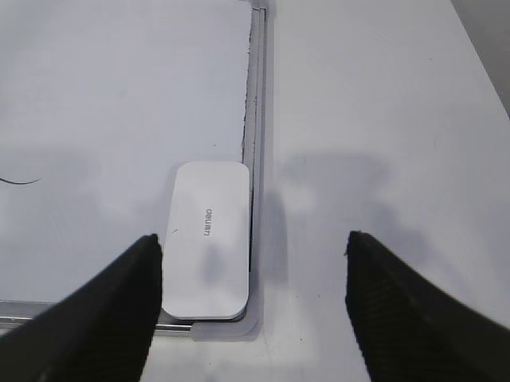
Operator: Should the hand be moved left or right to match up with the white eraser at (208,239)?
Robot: left
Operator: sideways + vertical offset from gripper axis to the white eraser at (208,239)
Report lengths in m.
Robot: 0.030 meters to the left / 0.088 meters down
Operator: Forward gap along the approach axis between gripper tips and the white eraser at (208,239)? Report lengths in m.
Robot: approx. 0.143 meters
